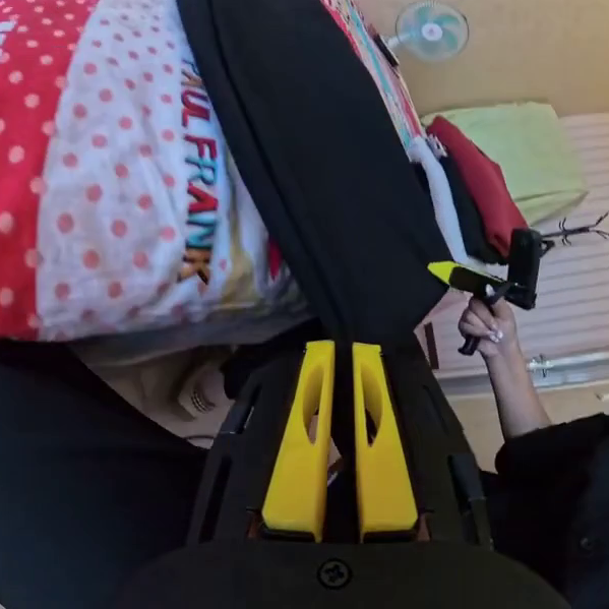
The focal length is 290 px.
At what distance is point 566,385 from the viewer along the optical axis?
1.105 metres

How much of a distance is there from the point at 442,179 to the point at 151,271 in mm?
591

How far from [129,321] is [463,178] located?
0.622 m

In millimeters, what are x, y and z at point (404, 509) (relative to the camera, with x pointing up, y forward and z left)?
(-48, 53, -22)

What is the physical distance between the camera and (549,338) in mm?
1564

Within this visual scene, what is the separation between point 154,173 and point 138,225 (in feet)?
0.089

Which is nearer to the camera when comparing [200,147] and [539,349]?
[200,147]

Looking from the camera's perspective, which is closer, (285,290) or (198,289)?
(198,289)

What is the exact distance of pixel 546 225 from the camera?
1525 mm

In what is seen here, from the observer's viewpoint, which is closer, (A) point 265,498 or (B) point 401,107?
(A) point 265,498

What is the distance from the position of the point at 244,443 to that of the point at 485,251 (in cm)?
59.1

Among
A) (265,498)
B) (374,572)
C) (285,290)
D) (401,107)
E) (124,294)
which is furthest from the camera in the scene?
(401,107)

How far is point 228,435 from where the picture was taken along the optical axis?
0.255ft

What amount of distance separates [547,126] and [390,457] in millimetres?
2425

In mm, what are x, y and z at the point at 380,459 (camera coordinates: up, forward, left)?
(-41, 67, -20)

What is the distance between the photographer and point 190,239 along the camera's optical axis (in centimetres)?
14.3

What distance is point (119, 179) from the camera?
11.0 centimetres

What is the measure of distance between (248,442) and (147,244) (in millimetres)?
101

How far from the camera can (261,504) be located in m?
0.058

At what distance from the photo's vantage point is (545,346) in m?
1.576

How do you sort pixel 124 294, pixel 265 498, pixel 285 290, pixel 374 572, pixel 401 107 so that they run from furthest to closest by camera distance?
pixel 401 107 → pixel 285 290 → pixel 124 294 → pixel 265 498 → pixel 374 572

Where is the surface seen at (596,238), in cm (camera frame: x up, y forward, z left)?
(59.4, 137.2, -205.4)

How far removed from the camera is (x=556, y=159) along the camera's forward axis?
1.325m
